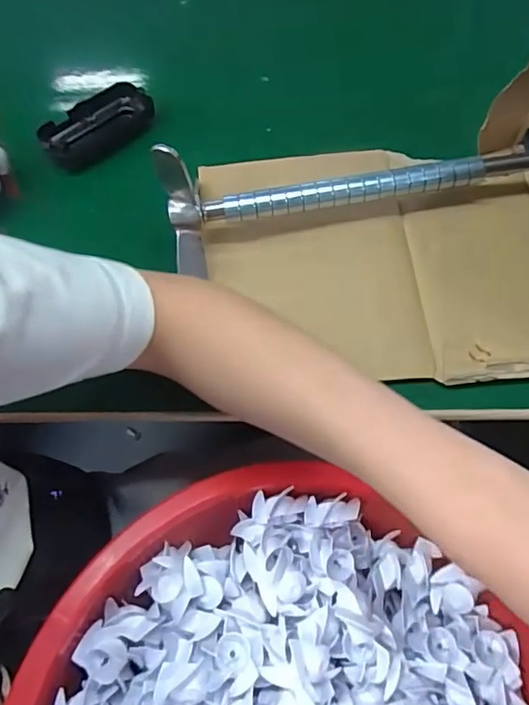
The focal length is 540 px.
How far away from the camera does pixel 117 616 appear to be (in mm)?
402

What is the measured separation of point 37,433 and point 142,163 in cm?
27.8

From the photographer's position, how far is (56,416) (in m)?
0.407

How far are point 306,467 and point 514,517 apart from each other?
222 mm

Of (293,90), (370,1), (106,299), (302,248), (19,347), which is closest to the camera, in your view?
(19,347)

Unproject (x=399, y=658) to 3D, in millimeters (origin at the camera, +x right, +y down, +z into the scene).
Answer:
(102, 232, 421)

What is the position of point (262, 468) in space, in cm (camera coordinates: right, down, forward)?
(-0.2, 9.3, 44.0)

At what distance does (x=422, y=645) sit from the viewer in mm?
441

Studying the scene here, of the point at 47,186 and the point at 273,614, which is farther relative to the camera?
the point at 47,186

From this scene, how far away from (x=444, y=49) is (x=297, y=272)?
830 mm

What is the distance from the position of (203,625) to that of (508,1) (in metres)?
1.044

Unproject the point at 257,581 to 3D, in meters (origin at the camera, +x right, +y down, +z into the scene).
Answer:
(-0.006, 0.174, 0.422)

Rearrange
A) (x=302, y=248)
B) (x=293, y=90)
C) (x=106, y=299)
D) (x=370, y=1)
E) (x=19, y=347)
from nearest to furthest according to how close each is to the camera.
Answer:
(x=19, y=347)
(x=106, y=299)
(x=302, y=248)
(x=370, y=1)
(x=293, y=90)

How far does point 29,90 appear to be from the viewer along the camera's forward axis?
4.152 feet

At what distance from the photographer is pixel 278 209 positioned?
43.2 cm

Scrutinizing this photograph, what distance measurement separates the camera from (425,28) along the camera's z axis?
96.6cm

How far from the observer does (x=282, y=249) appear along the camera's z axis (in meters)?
0.460

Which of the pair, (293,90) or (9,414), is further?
(293,90)

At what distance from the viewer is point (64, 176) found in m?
0.503

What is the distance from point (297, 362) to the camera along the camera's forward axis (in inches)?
12.12

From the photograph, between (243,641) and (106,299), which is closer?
(106,299)

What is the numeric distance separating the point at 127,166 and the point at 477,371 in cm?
36.5

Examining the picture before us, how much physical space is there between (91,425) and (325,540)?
9.77 inches
